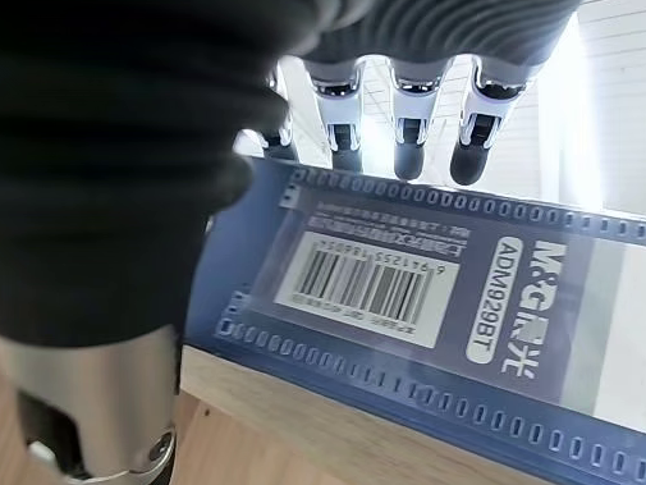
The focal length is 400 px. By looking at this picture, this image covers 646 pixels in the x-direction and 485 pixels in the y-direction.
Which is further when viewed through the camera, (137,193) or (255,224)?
(255,224)

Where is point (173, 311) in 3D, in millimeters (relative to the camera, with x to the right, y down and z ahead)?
(-28, 13, 76)

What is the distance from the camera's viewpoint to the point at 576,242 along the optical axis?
0.344ft

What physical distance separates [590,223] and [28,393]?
0.431 feet

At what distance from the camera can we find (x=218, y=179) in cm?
6.8

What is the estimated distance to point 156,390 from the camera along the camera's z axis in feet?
0.268

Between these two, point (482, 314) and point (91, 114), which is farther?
point (482, 314)

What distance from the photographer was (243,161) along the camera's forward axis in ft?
0.244

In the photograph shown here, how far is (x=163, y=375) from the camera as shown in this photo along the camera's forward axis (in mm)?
82

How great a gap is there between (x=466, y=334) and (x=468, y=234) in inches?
1.16

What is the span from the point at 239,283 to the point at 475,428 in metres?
0.084

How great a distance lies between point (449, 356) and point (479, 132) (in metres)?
0.092

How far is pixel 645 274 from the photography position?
96mm

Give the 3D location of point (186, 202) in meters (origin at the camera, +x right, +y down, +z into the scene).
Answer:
(-0.021, -0.006, 0.064)

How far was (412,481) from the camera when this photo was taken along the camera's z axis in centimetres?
11.8

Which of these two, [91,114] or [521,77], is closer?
[91,114]

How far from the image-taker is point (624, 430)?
0.086 metres

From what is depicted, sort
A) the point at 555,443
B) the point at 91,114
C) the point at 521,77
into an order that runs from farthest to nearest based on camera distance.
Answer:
the point at 521,77 > the point at 555,443 > the point at 91,114

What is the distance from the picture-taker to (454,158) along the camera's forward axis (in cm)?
18.0

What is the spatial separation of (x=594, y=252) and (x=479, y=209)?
3.2 cm

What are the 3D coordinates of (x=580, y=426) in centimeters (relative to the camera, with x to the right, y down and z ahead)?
(5.9, 4.2, 8.8)

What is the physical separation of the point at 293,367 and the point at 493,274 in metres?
0.063

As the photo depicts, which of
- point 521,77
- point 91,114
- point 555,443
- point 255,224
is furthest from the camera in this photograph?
point 255,224
